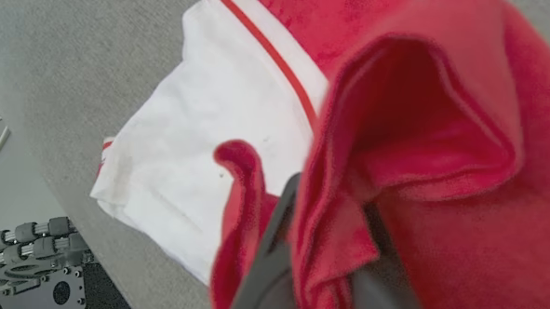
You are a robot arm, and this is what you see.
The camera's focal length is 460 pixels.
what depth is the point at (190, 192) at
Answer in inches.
About 8.2 inches.
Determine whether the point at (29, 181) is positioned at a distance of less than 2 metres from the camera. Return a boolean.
True
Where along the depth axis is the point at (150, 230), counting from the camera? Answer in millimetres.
About 215 millimetres.
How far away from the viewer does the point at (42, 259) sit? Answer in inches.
About 19.6 inches.
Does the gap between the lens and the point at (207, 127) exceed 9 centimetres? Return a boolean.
True
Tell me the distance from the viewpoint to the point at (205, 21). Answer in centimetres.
About 21.2 centimetres.
